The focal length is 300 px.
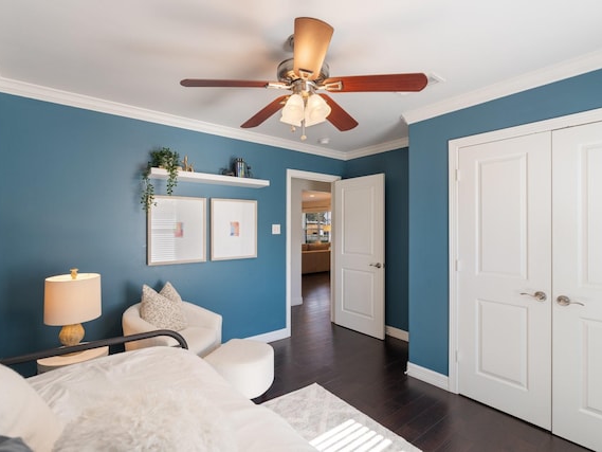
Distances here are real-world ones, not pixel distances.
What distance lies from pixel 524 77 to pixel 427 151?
857mm

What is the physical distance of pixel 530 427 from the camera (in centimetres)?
218

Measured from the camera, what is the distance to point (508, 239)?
232 cm

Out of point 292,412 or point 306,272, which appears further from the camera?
point 306,272

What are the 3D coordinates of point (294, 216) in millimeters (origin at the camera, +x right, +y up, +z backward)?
(-128, 186, -5745)

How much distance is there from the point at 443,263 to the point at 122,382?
2.54 m

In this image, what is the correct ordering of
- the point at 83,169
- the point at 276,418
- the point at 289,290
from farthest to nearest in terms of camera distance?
the point at 289,290, the point at 83,169, the point at 276,418

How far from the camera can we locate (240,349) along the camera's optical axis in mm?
2403

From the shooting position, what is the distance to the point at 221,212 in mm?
3348

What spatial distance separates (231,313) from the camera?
3409mm

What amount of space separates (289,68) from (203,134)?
5.97 ft

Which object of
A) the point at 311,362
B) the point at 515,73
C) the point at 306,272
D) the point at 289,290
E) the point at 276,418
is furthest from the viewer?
the point at 306,272

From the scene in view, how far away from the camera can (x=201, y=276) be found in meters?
3.21

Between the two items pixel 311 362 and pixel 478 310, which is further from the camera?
pixel 311 362

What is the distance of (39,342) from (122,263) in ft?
2.77

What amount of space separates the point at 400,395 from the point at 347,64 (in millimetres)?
2681

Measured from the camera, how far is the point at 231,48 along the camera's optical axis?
6.03ft

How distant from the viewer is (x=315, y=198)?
1018 centimetres

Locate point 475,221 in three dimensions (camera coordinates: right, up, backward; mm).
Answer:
(1463, 36, -2498)

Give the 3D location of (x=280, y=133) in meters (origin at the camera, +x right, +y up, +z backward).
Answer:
(-0.24, 1.11, -3.55)

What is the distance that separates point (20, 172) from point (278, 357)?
2895mm

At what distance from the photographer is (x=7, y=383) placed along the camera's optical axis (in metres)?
0.91

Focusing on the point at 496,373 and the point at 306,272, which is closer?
the point at 496,373
